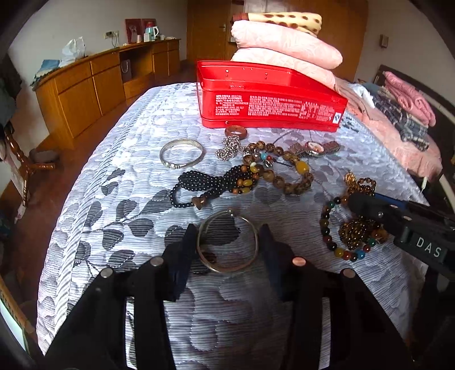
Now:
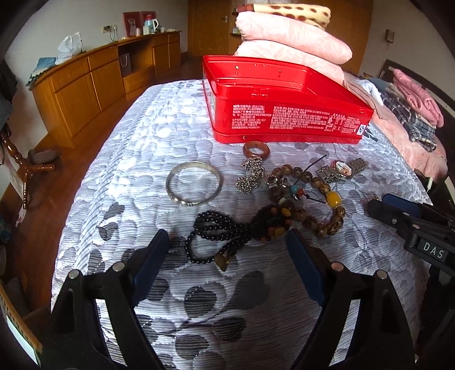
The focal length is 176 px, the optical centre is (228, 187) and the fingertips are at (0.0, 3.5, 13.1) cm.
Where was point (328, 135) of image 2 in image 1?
[304, 122]
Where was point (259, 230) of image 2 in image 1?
[231, 182]
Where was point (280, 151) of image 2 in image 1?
[257, 134]
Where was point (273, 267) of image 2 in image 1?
[243, 213]
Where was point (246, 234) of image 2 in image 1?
[220, 184]
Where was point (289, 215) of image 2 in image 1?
[256, 171]
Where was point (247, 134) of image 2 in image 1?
[228, 119]
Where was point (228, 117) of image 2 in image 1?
[212, 105]
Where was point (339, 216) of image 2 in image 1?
[307, 179]
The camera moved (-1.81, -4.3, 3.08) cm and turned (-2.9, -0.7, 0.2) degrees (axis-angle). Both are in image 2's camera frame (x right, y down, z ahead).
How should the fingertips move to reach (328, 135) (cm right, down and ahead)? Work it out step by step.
In image 1: (304, 122)
Lens distortion: large, but it has little effect on this depth
Corrected for the turn = (304, 122) rotated by (2.9, 0.7, -0.2) degrees = (308, 111)
Disparity in y = 111 − 135 = -24 px
Pixels from centre = 111 − 187 = -76 px
Depth = (focal length × move down − pixels from centre × move ahead) ÷ disparity = (176 × (-4.3) − (-76) × 3.08) ÷ (-24) = (-756.8 − (-234.08)) ÷ (-24) = -522.72 ÷ (-24) = 21.8 cm
Right of the camera ≈ 14.6 cm
Down from the camera ≈ -7.5 cm
From the fingertips = (right, down, depth) − fingertips = (14.6, -7.5, 21.8) − (0.0, 3.5, 13.1) = (14.6, -11.0, 8.7) cm
Would closing now pinch that exact spot? no
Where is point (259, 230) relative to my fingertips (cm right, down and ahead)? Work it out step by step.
In image 1: (231, 182)
Lens distortion: small
Corrected for the turn = (231, 182) rotated by (2.9, 0.7, -0.2) degrees = (233, 173)
Disparity in y = 173 − 230 = -57 px
Pixels from centre = 173 − 187 = -14 px
Depth = (focal length × move down − pixels from centre × move ahead) ÷ disparity = (176 × (-4.3) − (-14) × 3.08) ÷ (-57) = (-756.8 − (-43.12)) ÷ (-57) = -713.68 ÷ (-57) = 12.5 cm
Right of the camera ≈ 2.3 cm
Down from the camera ≈ 3.2 cm
From the fingertips = (right, down, depth) − fingertips = (2.3, 3.2, 12.5) − (0.0, 3.5, 13.1) = (2.3, -0.3, -0.6) cm
Would closing now pinch that exact spot? maybe
